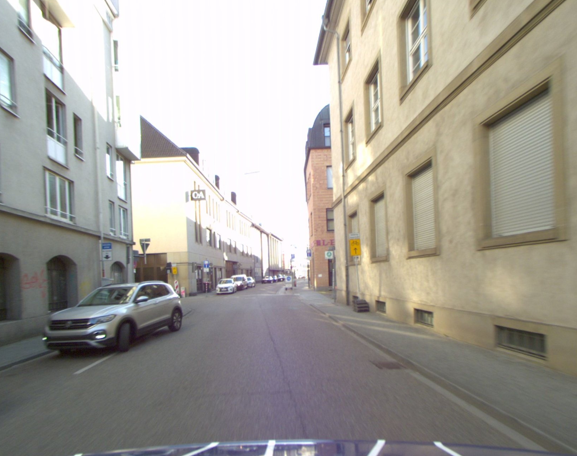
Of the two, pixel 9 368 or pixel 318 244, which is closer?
pixel 9 368

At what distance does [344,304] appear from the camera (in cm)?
1538

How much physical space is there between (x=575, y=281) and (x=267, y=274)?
72349 millimetres

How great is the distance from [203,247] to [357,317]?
81.0 ft

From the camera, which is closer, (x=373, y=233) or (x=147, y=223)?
(x=373, y=233)

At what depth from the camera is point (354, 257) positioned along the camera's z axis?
12.3 meters

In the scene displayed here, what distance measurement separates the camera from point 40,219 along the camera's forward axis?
31.6 feet

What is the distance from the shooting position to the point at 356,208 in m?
13.5

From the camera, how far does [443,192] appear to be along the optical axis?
283 inches

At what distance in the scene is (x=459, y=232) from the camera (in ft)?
21.7

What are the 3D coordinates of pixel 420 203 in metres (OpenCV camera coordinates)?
(3.31, -0.55, 8.53)

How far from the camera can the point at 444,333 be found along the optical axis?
271 inches

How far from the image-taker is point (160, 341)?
8.51 metres

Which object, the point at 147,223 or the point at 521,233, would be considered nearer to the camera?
the point at 521,233

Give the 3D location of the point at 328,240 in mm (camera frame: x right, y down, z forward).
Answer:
(3423, 1243, 28911)

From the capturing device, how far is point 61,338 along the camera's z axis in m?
6.13

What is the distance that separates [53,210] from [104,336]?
6377 millimetres

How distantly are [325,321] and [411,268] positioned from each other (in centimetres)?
375

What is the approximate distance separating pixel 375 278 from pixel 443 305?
4.18 metres

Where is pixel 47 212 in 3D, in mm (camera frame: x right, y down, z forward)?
(-7624, -450, 10002)

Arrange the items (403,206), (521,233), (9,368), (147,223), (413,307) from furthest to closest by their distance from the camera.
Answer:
(147,223) > (403,206) > (413,307) > (9,368) > (521,233)

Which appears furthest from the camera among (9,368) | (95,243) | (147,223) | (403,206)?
(147,223)

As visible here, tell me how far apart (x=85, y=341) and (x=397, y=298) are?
800 cm
